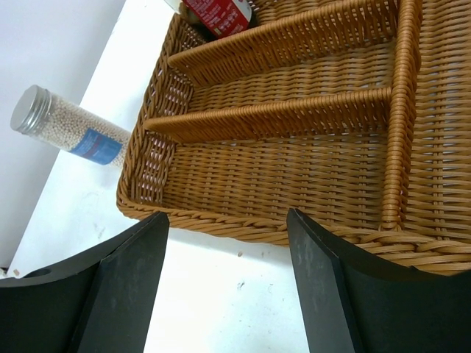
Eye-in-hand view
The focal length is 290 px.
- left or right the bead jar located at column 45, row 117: left
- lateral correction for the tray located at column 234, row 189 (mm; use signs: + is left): -3
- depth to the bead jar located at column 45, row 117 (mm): 319
